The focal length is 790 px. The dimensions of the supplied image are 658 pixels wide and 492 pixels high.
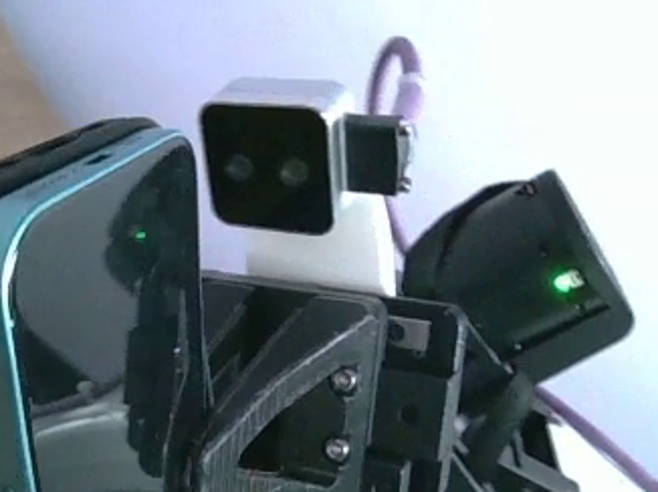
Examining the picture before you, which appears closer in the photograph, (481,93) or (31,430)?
(31,430)

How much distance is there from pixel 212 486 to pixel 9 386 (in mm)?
79

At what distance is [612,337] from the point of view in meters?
0.318

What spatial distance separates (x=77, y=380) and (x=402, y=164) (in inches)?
5.39

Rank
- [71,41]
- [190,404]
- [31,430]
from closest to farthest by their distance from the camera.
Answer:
[31,430] < [190,404] < [71,41]

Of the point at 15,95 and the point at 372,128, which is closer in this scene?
the point at 372,128

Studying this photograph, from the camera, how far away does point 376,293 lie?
25.9 centimetres

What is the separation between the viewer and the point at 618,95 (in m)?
0.658

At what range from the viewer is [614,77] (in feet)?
2.149

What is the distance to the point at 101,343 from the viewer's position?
133 mm

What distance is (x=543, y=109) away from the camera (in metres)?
0.669

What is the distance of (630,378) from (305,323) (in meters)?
0.566

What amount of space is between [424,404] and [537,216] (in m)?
0.097

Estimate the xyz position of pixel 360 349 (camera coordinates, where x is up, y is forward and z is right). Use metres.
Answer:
(-0.030, 0.226, 0.008)

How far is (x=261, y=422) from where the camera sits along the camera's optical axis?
19.4 cm

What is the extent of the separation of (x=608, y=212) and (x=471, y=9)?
201 millimetres

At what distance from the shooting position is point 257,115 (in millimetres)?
234

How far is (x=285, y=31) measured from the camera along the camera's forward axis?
2.252ft

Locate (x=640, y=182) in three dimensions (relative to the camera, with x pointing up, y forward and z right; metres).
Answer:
(0.050, 0.671, 0.248)

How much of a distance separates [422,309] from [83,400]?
0.139 m

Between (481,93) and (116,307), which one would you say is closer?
(116,307)

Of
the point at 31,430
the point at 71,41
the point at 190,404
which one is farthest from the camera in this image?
the point at 71,41

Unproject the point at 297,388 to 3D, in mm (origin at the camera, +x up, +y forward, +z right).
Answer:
(-37, 205, -8)
